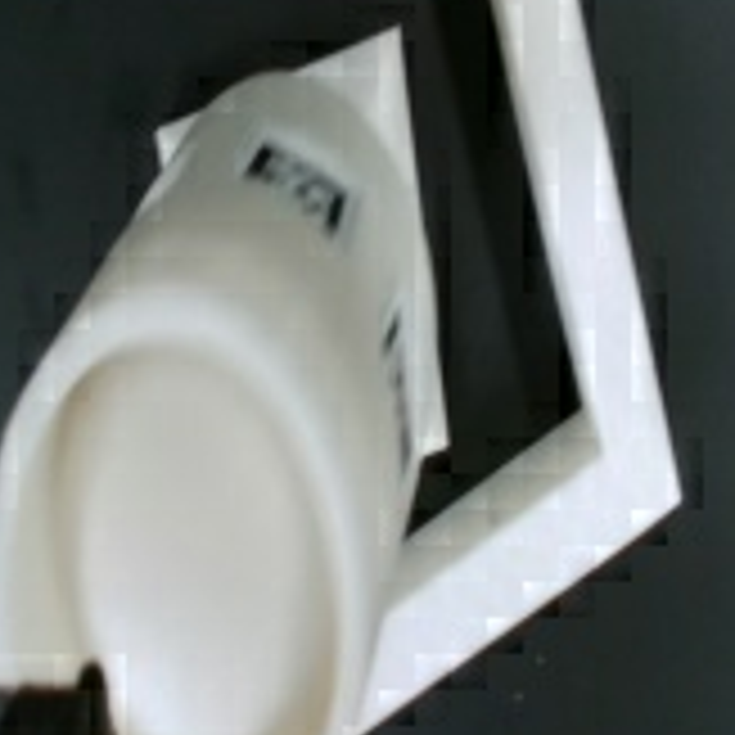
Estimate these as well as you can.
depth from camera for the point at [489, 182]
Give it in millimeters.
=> 250 millimetres
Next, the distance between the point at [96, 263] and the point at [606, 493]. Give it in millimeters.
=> 185 millimetres
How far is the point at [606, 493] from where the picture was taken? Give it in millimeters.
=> 233 millimetres
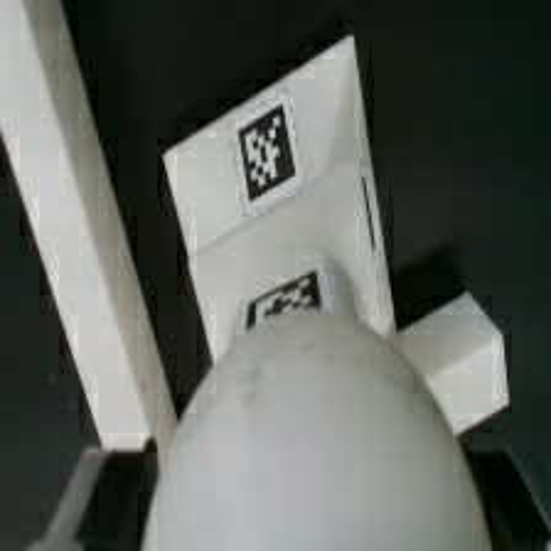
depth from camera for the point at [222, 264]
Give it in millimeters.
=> 121 millimetres
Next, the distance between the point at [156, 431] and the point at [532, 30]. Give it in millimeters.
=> 197 millimetres
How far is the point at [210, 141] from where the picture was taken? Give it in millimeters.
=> 167 millimetres
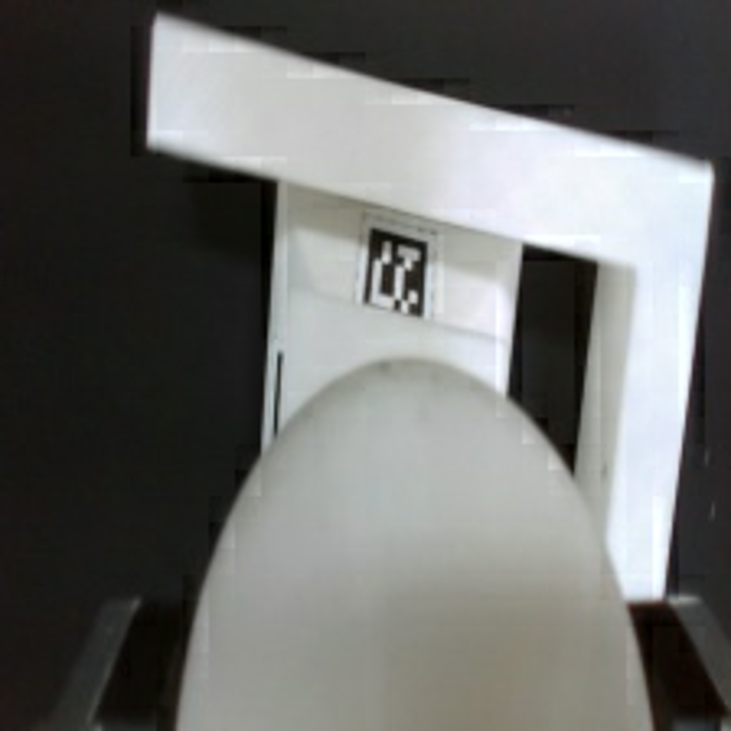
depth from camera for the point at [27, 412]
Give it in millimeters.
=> 196 millimetres
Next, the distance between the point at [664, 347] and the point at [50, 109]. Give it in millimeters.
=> 212 millimetres
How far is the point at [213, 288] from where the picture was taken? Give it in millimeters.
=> 190 millimetres
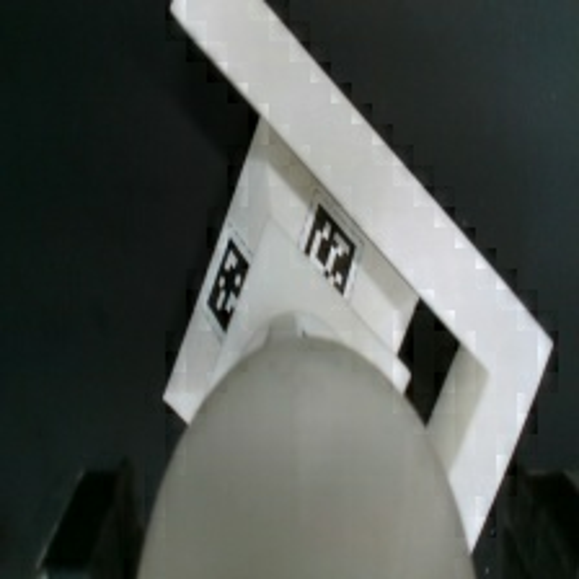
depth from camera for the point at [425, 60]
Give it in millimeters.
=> 187 millimetres
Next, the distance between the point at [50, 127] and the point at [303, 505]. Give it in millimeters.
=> 172 millimetres
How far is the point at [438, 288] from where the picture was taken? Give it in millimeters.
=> 166 millimetres
